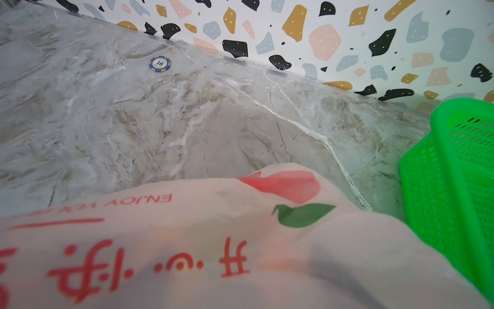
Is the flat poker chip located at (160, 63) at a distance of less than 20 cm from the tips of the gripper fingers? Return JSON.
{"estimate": false}

